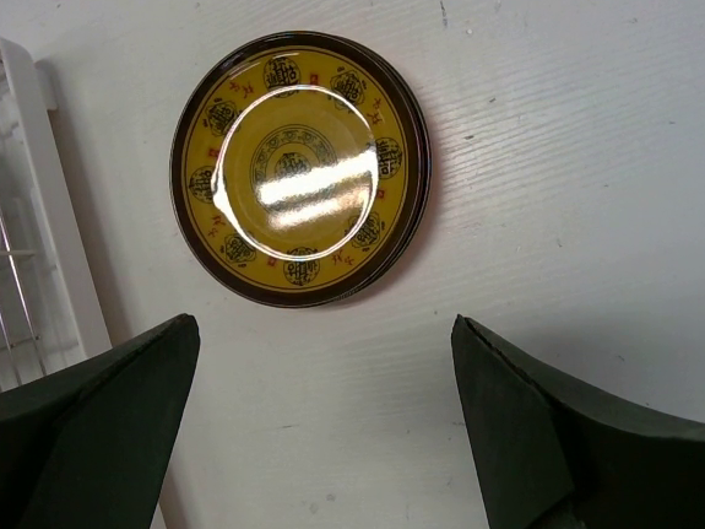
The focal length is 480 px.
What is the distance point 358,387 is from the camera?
0.293m

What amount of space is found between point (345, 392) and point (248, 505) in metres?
0.113

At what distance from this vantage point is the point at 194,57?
1.034ft

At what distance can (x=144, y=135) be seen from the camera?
332 mm

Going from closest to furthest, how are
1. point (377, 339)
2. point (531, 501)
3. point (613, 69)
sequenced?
point (531, 501), point (613, 69), point (377, 339)

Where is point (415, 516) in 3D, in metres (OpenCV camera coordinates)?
(0.038, 0.152, 0.287)

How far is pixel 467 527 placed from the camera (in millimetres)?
277

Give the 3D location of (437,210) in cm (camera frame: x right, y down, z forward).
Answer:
(4.7, -3.0, 27.2)

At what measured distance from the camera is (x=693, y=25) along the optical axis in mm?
229

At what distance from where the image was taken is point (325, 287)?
0.273 m

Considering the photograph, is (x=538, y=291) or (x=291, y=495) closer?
(x=538, y=291)

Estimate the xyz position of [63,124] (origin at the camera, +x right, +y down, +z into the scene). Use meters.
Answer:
(-0.217, -0.105, 0.355)

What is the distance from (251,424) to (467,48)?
26.5 centimetres

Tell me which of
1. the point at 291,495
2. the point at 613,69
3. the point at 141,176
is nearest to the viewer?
the point at 613,69

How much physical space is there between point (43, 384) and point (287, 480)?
0.255 m

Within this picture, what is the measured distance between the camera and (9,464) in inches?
2.55

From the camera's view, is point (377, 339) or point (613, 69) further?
point (377, 339)

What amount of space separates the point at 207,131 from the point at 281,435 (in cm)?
19.8

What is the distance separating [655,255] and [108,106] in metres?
0.358

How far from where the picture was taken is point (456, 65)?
10.37 inches

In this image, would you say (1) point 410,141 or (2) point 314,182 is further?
(2) point 314,182

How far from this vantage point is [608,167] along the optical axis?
0.798 ft

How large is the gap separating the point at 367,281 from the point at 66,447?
0.194 m
